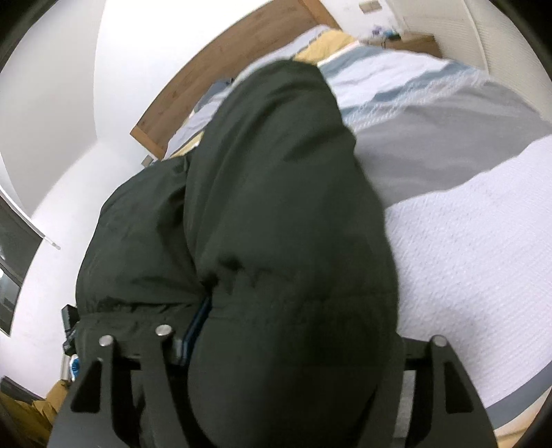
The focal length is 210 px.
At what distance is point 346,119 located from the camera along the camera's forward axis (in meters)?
0.280

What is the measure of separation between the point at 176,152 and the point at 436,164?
1.423 metres

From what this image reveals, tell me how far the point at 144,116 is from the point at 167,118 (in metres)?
0.237

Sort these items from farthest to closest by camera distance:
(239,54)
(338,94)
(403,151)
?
1. (239,54)
2. (338,94)
3. (403,151)

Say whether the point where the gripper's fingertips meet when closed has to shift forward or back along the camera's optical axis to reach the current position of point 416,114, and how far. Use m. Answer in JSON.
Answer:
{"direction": "forward", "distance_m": 0.065}

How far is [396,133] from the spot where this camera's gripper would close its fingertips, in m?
0.221

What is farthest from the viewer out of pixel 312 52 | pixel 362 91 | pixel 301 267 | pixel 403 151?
pixel 312 52

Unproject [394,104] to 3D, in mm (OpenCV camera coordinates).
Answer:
(178, -189, 233)

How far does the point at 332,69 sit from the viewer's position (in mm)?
525

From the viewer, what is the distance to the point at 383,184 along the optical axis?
0.176m

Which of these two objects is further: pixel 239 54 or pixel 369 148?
pixel 239 54

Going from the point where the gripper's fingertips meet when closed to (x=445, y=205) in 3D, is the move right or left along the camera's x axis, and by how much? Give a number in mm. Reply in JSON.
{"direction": "right", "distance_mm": 133}

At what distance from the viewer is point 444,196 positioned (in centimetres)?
12.8

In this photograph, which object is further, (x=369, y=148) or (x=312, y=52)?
(x=312, y=52)

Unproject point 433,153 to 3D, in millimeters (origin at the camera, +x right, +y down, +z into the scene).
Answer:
(158, -78, 154)

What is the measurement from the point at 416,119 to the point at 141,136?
6.396 ft

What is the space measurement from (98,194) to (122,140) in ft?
1.789

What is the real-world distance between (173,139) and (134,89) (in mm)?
610

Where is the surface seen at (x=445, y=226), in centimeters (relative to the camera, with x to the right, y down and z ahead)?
(12.6, -0.4, 11.8)

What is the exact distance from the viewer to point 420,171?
156 millimetres

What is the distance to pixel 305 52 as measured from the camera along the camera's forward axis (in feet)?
2.455

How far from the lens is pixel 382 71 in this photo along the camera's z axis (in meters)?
0.325

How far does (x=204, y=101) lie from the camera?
3.925ft

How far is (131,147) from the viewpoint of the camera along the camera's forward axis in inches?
60.86

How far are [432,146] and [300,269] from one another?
20.0 centimetres

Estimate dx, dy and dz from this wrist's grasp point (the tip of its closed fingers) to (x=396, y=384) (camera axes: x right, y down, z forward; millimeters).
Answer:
(34, 7, -88)

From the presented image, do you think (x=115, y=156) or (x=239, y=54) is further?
(x=115, y=156)
